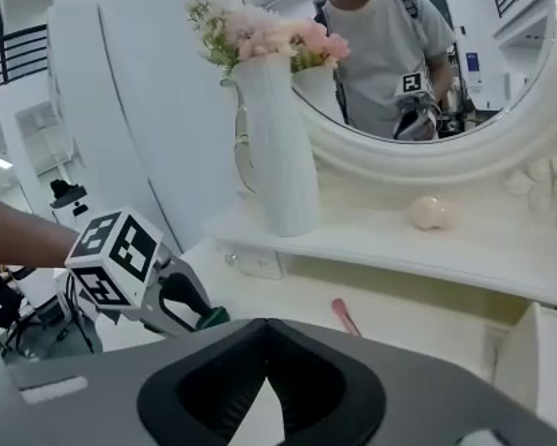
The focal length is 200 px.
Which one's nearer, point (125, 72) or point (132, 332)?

point (132, 332)

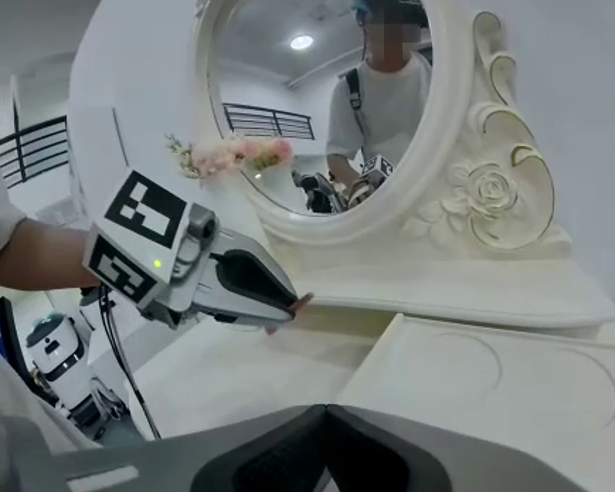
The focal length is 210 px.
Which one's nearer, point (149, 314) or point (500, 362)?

point (500, 362)

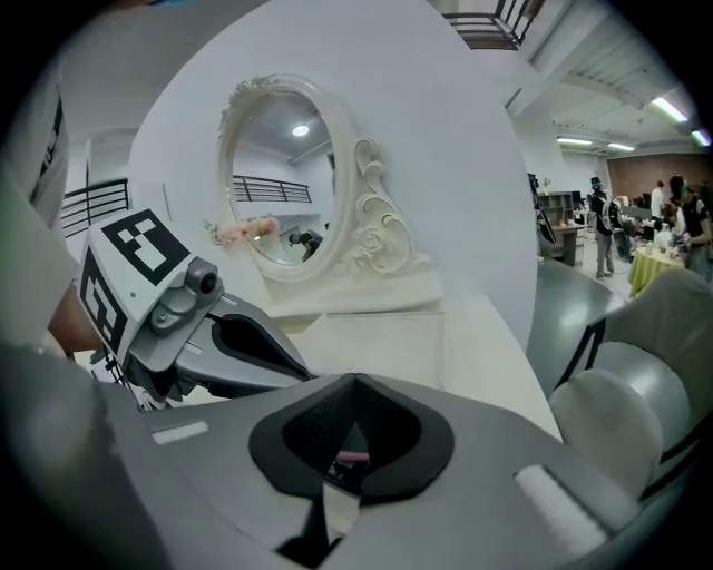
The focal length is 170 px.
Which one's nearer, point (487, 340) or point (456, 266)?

point (487, 340)

